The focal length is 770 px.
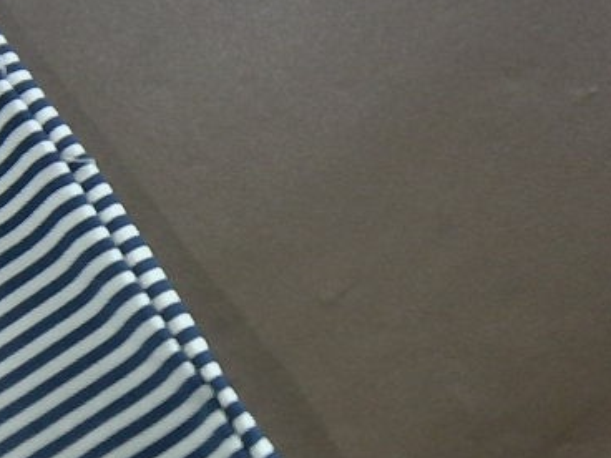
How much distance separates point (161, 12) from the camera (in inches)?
7.79

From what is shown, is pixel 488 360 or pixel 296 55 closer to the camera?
pixel 488 360

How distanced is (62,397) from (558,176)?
12.1 centimetres

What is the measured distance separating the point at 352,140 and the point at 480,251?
0.04 metres

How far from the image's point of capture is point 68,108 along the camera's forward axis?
195 millimetres

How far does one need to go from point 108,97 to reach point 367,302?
83 millimetres

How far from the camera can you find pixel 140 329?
17.0 centimetres

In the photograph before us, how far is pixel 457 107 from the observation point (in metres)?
0.18

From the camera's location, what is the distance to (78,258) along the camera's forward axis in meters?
0.18

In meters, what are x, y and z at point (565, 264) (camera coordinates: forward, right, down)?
(0.166, 0.057, 0.008)

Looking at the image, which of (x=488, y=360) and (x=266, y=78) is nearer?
(x=488, y=360)

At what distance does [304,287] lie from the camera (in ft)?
0.57

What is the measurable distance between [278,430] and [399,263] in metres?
0.05

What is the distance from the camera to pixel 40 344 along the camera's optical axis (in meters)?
0.17

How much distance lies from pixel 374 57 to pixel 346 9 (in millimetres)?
15

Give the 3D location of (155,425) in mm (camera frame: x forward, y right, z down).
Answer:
(165, -32, 42)

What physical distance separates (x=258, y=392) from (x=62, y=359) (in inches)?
1.77

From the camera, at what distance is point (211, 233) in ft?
0.59

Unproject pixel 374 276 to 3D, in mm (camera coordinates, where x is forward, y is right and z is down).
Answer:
(172, 16, 11)

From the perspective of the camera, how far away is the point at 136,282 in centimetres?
17.2
